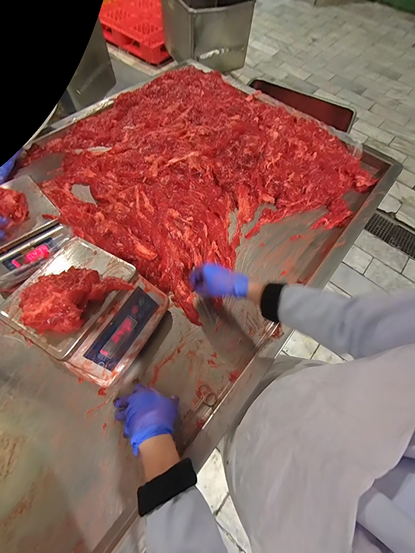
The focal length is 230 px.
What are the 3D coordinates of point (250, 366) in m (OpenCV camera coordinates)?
(0.091, 0.191, 0.492)

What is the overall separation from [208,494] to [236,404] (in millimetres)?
910

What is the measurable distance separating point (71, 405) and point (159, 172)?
0.66 meters

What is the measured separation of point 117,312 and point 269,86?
63.90 inches

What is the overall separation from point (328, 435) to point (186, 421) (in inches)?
13.52

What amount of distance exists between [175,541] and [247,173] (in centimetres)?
81.9

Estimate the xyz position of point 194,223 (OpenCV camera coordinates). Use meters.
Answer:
(-0.038, -0.153, 0.669)

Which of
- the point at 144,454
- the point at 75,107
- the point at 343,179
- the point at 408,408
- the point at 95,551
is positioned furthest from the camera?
the point at 75,107

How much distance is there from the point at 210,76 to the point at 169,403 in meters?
1.22

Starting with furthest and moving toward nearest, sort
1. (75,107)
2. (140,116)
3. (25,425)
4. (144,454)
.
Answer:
1. (75,107)
2. (140,116)
3. (25,425)
4. (144,454)

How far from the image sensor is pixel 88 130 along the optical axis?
837 millimetres

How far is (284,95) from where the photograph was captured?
4.598 ft

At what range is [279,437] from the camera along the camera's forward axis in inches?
10.43

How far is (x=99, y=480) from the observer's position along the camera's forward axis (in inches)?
17.07

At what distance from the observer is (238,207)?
29.40 inches

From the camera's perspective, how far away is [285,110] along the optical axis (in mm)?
905

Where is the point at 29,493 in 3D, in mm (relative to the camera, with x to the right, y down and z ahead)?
(-319, 390, 417)

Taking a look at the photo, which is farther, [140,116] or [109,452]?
[140,116]

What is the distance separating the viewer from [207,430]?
0.44 m

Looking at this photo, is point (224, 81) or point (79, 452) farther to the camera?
point (224, 81)

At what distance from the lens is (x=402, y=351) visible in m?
0.21

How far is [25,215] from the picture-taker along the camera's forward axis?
561mm

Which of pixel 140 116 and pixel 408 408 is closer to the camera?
pixel 408 408
